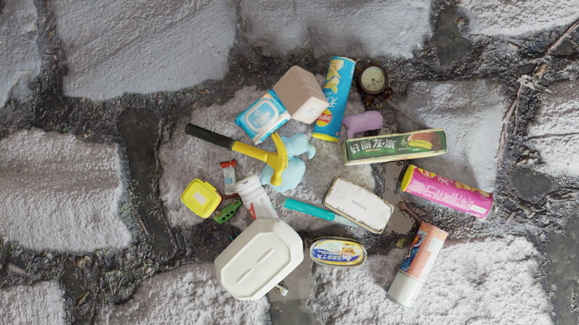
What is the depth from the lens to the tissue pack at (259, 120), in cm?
109.0
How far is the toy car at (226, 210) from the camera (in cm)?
109.7
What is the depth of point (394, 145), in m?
1.00
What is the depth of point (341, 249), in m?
1.04
